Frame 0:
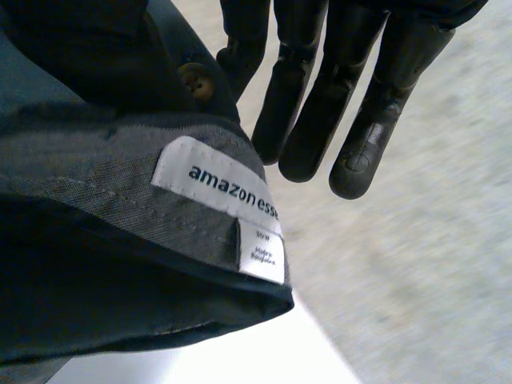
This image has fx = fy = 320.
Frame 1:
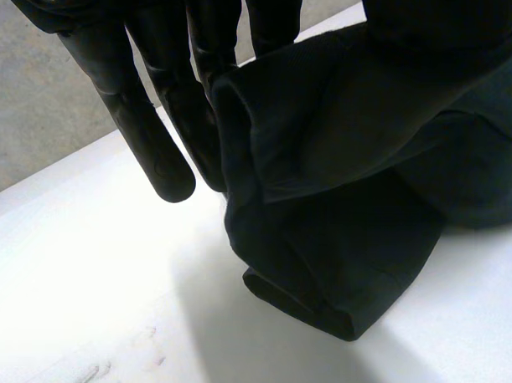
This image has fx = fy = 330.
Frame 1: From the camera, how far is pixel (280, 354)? 171 mm
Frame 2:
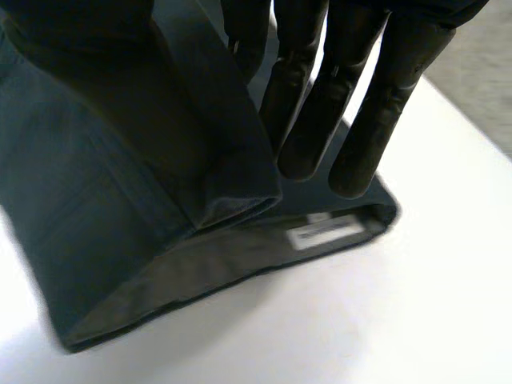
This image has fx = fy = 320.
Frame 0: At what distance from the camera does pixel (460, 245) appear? 474 mm
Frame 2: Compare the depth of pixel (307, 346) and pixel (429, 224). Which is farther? Pixel (429, 224)
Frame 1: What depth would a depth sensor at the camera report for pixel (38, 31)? 581 mm
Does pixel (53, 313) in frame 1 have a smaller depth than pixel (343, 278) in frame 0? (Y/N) Y
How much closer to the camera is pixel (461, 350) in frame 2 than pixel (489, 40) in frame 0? 211 mm
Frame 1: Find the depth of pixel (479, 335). 146 mm
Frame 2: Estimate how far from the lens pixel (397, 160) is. 380 mm
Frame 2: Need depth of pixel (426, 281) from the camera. 273 mm
